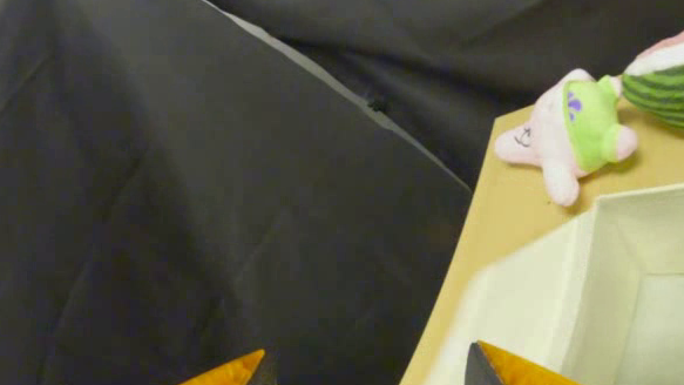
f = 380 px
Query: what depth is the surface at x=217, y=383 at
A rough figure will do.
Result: In camera coordinates, the surface at x=217, y=383 has a depth of 11cm.
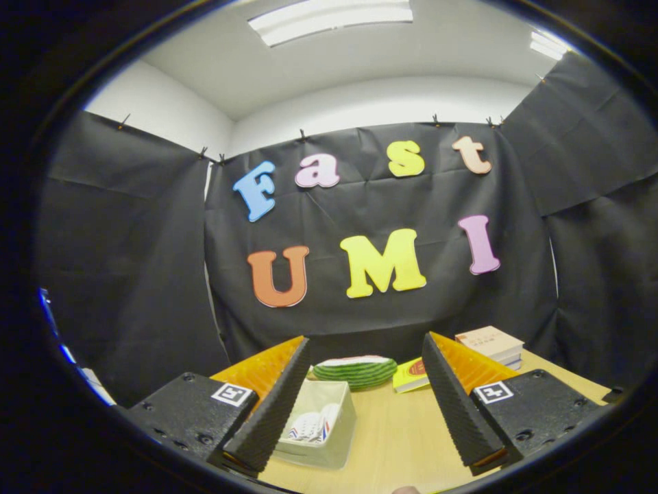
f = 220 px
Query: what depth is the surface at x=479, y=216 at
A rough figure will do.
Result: In camera coordinates, the surface at x=479, y=216 has a depth of 90cm.
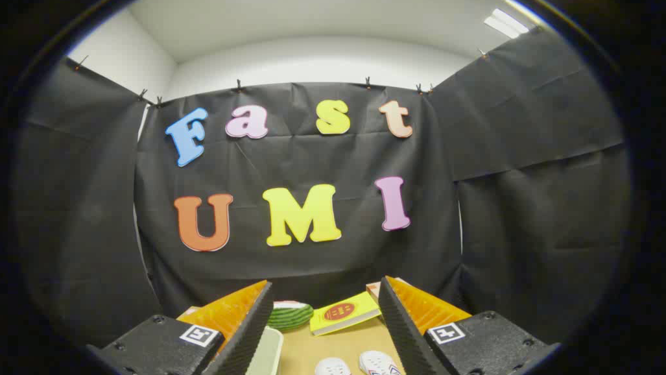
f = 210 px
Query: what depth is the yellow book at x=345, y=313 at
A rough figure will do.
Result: In camera coordinates, the yellow book at x=345, y=313 has a depth of 66cm.
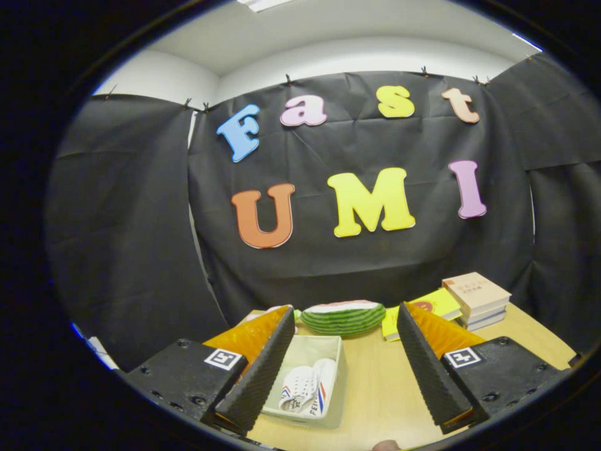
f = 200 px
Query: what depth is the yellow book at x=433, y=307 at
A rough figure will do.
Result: In camera coordinates, the yellow book at x=433, y=307 has a depth of 52cm.
